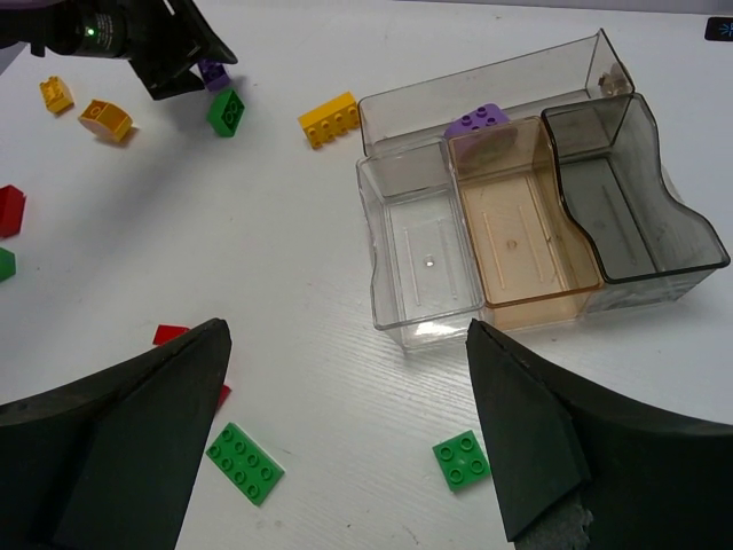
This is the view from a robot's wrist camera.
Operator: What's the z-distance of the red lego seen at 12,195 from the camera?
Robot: 57.0cm
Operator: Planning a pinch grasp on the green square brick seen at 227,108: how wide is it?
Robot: 3.6cm
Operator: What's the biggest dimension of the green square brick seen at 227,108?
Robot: 5.7cm
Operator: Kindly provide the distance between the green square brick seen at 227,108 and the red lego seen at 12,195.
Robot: 30.9cm
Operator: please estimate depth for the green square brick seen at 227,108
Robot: 52.7cm
